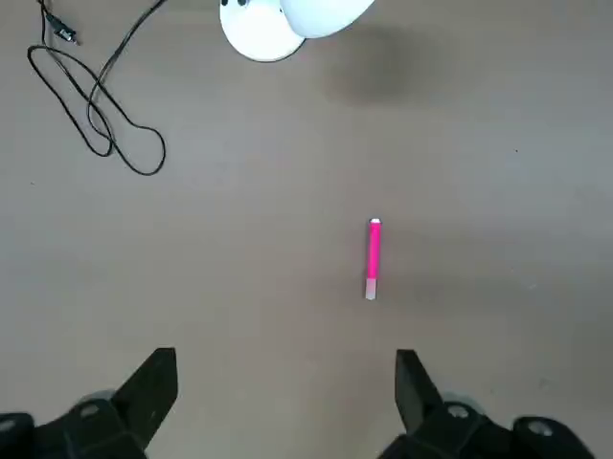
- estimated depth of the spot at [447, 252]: 60.3 centimetres
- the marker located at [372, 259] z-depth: 59.5 centimetres
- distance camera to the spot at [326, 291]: 61.8 centimetres
